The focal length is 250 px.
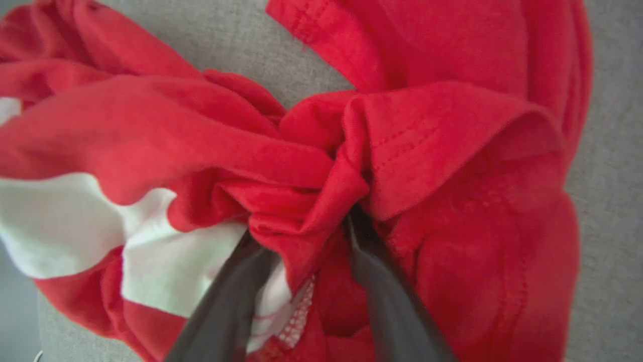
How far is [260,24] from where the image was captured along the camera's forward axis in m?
0.113

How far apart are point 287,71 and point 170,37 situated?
0.061 meters

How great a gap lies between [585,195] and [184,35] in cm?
20.1

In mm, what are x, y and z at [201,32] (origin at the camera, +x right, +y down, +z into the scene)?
(-57, -68, 116)

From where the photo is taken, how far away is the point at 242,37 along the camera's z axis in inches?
4.49

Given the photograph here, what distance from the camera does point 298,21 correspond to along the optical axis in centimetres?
10.2

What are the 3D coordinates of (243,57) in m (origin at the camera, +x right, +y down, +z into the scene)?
(-0.035, -0.055, 0.114)

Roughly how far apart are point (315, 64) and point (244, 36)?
3.6 cm

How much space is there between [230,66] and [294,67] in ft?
0.099

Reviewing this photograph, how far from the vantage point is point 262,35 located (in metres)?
0.113

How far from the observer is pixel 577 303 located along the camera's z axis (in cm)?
10.5

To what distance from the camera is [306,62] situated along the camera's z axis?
11.1cm

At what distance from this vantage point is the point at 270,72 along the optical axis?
0.372 feet

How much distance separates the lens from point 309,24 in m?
0.101

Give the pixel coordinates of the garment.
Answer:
[452, 151]
